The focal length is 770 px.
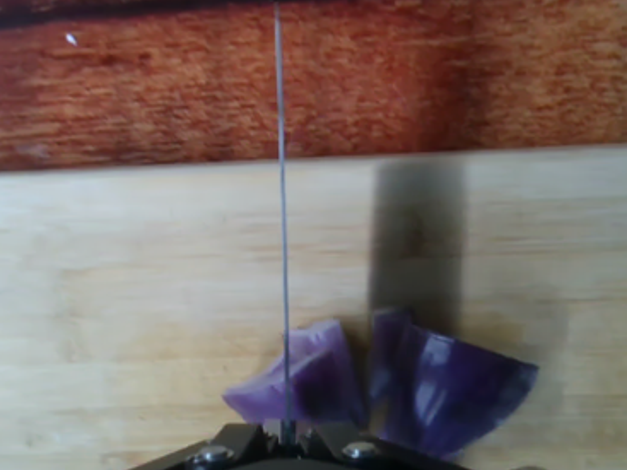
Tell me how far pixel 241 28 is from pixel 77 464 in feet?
0.638

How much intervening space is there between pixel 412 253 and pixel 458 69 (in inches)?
2.97

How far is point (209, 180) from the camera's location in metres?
0.302

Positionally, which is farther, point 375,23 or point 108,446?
point 108,446

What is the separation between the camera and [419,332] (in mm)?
297

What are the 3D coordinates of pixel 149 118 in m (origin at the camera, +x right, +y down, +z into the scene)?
(-0.067, -0.048, 0.315)

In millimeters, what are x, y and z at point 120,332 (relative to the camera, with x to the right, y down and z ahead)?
(-79, 40, 316)

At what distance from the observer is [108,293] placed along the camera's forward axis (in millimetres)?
313

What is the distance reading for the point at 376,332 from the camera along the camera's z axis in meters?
0.308

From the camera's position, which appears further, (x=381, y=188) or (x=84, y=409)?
(x=84, y=409)

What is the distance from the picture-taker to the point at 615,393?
0.313 meters

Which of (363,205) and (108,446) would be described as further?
(108,446)

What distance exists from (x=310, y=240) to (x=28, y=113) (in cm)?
12.8

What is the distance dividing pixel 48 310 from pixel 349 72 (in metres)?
0.156

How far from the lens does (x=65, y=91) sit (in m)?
0.314

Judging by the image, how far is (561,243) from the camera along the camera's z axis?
0.301 meters

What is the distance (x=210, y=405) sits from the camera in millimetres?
321

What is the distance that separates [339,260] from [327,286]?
0.012m

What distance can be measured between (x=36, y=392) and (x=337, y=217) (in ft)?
0.479

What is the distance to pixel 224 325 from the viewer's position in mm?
313

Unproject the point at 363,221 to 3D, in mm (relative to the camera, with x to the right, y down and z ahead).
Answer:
(19, -5, 303)
